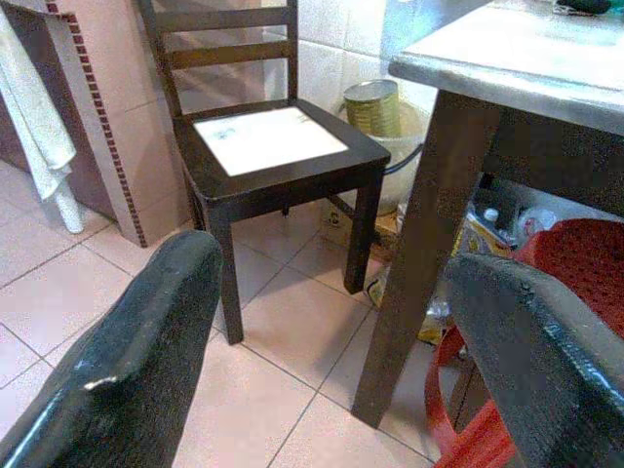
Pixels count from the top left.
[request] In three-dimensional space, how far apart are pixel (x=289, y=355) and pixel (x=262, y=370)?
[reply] 0.070 m.
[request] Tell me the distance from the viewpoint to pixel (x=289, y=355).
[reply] 0.928 m.
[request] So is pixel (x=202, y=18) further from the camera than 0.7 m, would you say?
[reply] Yes.
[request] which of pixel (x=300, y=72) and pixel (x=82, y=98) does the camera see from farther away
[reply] Pixel (x=300, y=72).
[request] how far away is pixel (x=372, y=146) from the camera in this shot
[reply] 0.844 m.
